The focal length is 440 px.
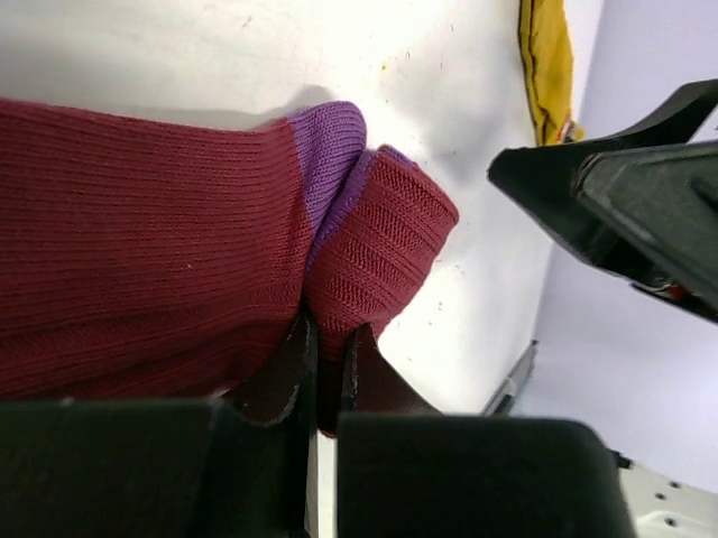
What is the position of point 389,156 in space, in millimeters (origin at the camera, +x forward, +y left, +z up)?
(131, -10, 34)

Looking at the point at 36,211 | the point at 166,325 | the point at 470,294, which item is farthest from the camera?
the point at 470,294

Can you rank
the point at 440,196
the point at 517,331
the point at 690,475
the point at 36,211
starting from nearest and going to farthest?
the point at 36,211 < the point at 440,196 < the point at 517,331 < the point at 690,475

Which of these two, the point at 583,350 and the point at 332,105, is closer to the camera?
the point at 332,105

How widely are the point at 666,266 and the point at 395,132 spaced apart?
0.118 m

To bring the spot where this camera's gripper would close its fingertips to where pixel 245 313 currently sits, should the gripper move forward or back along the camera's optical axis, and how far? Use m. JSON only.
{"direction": "back", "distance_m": 0.025}

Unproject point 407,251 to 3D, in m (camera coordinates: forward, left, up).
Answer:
(0.134, -0.015, 0.006)

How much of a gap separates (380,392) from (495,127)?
0.935 feet

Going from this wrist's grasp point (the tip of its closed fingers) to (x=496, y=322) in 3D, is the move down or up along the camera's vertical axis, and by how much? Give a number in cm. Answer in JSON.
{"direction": "down", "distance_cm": 3.6}

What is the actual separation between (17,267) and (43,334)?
1.4cm

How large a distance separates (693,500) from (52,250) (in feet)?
1.751

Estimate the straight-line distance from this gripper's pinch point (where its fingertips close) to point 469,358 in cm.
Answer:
28.6

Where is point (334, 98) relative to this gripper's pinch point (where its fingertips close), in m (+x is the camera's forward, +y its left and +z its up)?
(0.008, 0.002, 0.080)

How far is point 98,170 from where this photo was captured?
0.088 metres

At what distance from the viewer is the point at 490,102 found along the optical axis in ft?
0.981

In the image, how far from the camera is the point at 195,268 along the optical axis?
0.108 m

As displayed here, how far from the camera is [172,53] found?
0.338 feet

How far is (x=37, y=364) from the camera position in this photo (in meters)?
0.084

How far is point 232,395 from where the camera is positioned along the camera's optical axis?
0.080 metres

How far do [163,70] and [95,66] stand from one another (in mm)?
16

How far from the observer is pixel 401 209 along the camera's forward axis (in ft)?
0.430

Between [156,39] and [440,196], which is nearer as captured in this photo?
[156,39]

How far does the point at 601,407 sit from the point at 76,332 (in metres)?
0.811

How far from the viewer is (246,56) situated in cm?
12.1

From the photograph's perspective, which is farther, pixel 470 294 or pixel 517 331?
pixel 517 331

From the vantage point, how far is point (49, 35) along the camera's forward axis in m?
0.082

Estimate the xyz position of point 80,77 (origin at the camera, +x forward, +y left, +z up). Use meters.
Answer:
(0.088, 0.056, 0.039)
